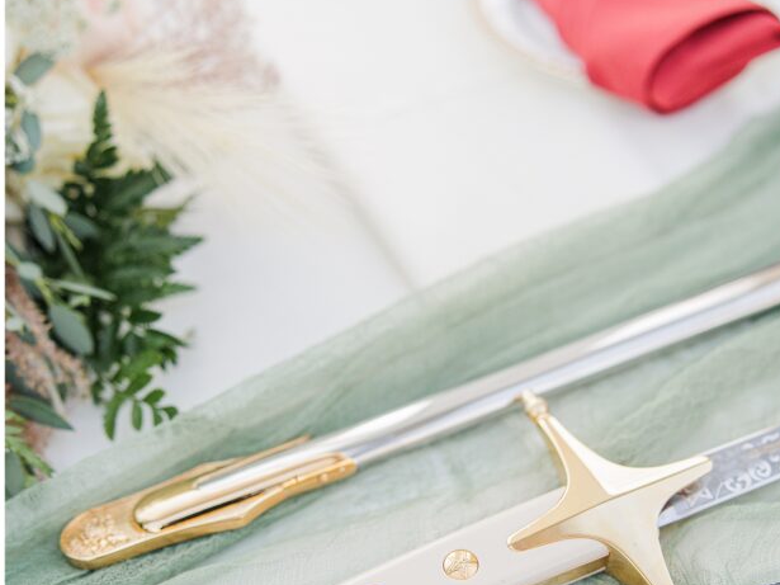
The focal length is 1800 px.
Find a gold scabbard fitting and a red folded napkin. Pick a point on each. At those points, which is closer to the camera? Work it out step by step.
Gold scabbard fitting: pixel (189, 508), depth: about 82.1 cm
Red folded napkin: pixel (639, 10), depth: about 100.6 cm
Depths: 82.1 < 100.6
Closer: gold scabbard fitting
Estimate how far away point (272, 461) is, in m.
0.838
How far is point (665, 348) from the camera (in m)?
0.895
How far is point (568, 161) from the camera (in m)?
0.988
